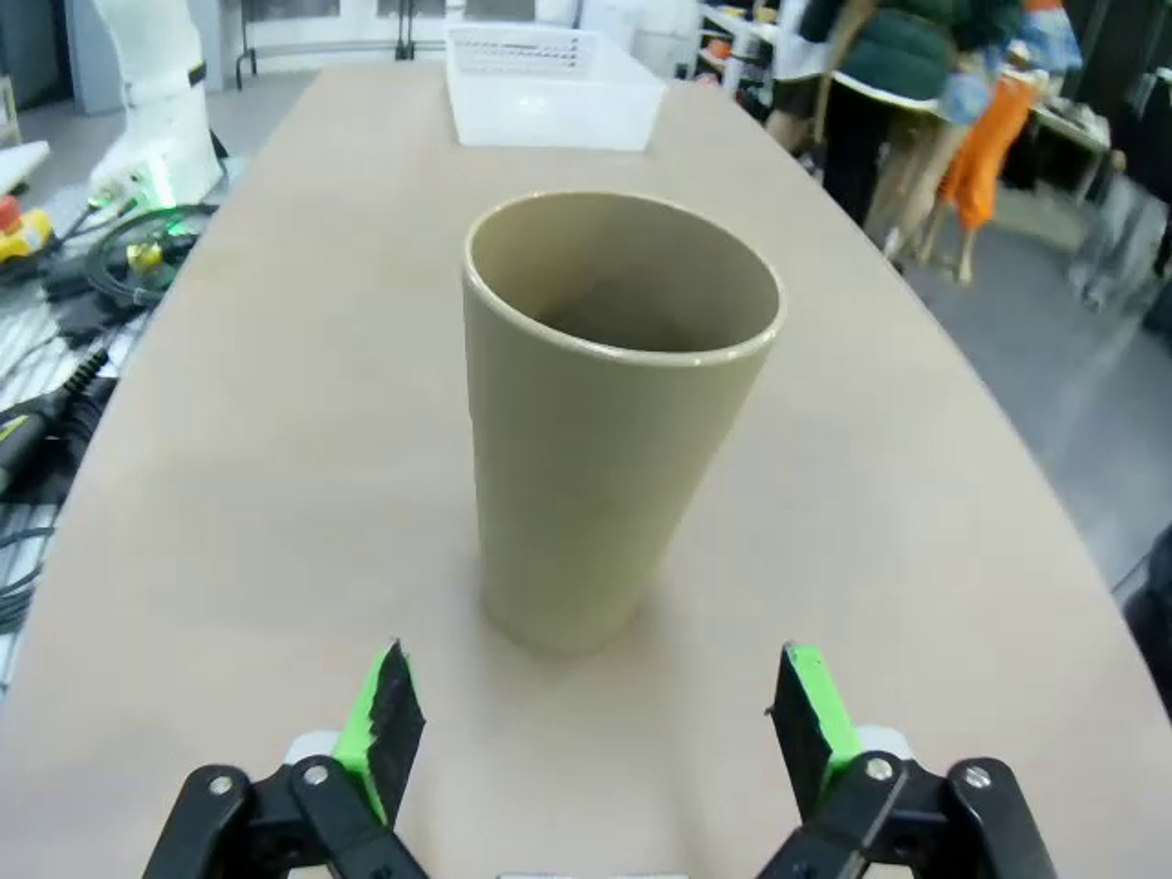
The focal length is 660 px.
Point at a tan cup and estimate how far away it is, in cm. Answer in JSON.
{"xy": [614, 422], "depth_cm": 15.5}
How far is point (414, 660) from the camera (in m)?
0.246
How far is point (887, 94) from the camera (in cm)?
148.2
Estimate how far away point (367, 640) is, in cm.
24.9
